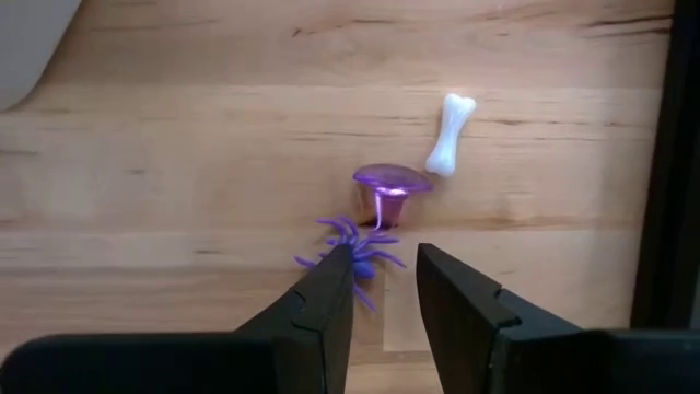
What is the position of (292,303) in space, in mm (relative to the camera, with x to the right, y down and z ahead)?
(-12, 20, 66)

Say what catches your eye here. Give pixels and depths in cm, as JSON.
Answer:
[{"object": "purple spider", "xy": [364, 267], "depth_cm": 11.6}]

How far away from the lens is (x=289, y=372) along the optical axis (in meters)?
0.04

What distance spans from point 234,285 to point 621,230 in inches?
5.04

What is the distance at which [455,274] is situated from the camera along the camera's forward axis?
0.266ft

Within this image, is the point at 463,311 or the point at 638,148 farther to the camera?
the point at 638,148

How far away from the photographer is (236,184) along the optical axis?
4.42 inches

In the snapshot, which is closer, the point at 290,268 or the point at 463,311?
the point at 463,311

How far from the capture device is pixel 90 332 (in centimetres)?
12.1

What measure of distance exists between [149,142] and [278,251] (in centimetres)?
5.3

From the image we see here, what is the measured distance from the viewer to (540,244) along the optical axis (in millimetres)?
114

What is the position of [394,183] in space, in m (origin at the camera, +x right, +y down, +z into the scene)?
(0.011, -0.004, 0.107)

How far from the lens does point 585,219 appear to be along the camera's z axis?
113mm

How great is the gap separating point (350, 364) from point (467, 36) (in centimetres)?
11.3

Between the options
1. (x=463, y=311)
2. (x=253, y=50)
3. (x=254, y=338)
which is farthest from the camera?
(x=253, y=50)

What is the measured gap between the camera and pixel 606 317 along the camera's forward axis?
0.388 feet

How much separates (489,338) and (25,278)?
5.74 inches

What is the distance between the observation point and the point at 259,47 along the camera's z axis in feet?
0.35
